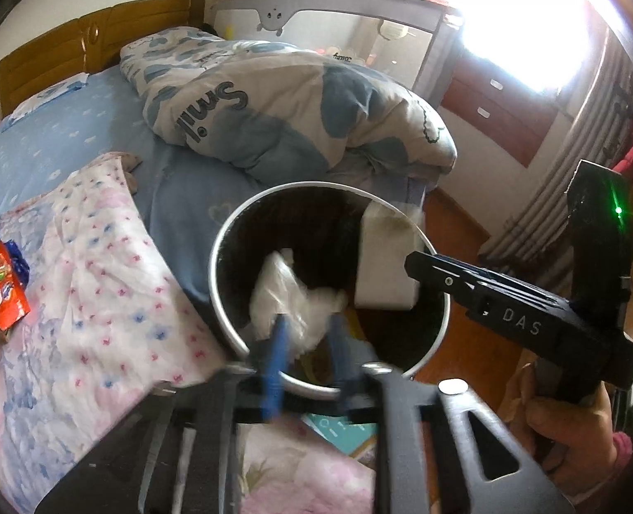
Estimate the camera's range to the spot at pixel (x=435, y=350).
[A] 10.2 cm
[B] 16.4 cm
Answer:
[B] 16.4 cm
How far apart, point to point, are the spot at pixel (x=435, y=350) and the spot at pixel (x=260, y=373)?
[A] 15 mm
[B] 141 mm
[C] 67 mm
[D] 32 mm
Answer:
[B] 141 mm
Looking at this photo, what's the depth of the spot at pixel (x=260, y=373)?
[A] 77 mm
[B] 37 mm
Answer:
[A] 77 mm
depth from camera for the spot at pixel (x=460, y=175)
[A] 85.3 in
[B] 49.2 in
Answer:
[B] 49.2 in
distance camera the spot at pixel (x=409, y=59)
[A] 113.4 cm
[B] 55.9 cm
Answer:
[B] 55.9 cm
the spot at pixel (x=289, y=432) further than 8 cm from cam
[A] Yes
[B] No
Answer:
[A] Yes
